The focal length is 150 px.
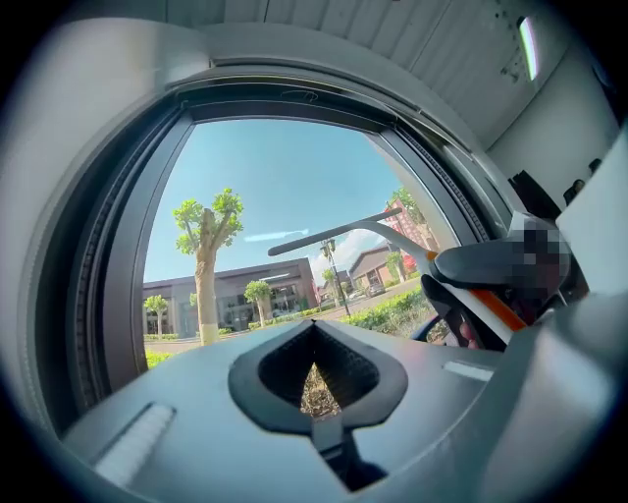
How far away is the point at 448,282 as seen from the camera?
0.082 m

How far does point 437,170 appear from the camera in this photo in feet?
1.211

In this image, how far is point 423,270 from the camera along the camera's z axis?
0.334 feet

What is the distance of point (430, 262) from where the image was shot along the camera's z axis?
97mm

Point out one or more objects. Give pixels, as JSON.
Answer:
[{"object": "squeegee blade", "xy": [334, 233]}]

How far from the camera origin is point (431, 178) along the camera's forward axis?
39.0 cm

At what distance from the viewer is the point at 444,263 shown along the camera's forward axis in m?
0.084
